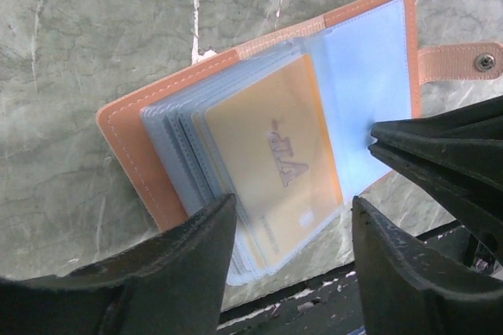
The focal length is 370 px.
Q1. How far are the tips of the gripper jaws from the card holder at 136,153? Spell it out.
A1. six centimetres

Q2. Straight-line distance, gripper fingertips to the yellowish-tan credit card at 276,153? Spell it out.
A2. two centimetres

